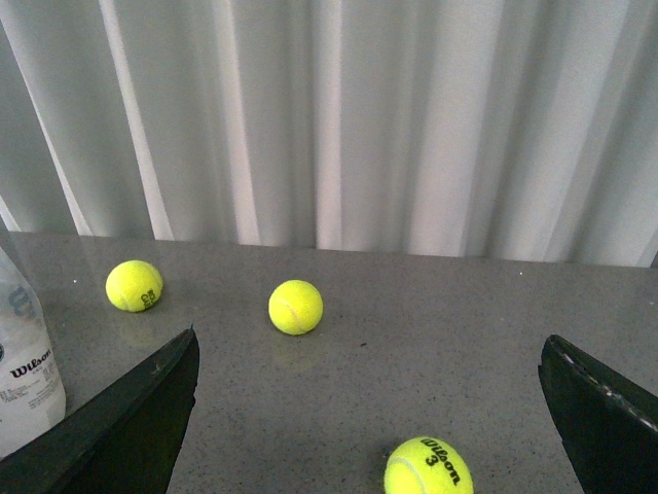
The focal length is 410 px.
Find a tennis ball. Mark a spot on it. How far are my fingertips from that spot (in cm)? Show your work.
Where the fingertips would meet: pixel (361, 344), depth ≈ 10.0 cm
Tennis ball: pixel (424, 465), depth ≈ 30.4 cm
Ahead = object depth - fingertip depth = 30.4 - 10.0 = 20.4 cm
Right of the fingertips ≈ 6.3 cm
Down from the fingertips ≈ 13.7 cm
Straight-line distance = √(ahead² + right² + down²) = √(20.4² + 6.3² + 13.7²) = 25.4 cm
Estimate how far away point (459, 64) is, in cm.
54.5
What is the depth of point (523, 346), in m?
0.510
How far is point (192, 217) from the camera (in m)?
0.725
